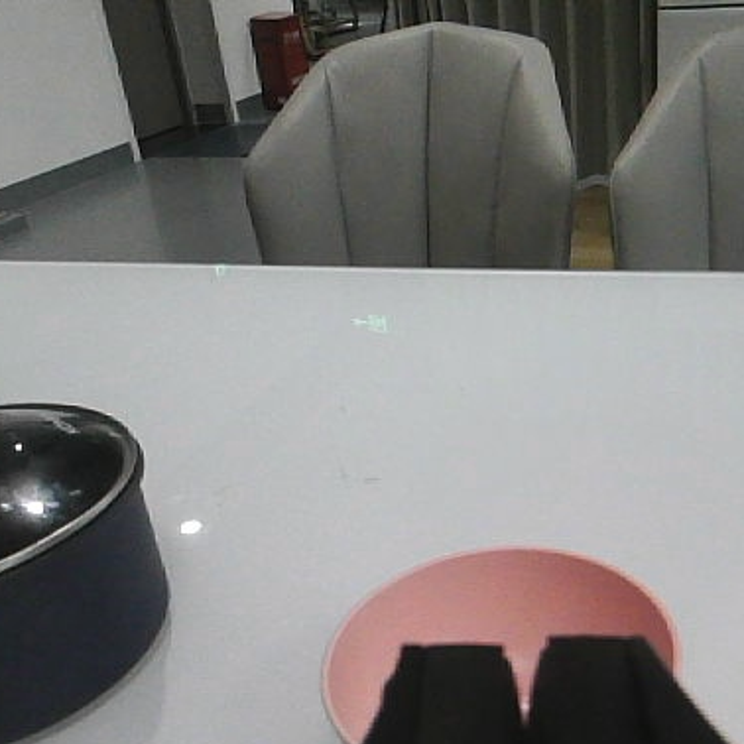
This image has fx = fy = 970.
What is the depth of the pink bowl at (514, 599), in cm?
39.1
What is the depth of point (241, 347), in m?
0.818
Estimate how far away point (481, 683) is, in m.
0.106
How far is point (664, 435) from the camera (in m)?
0.630
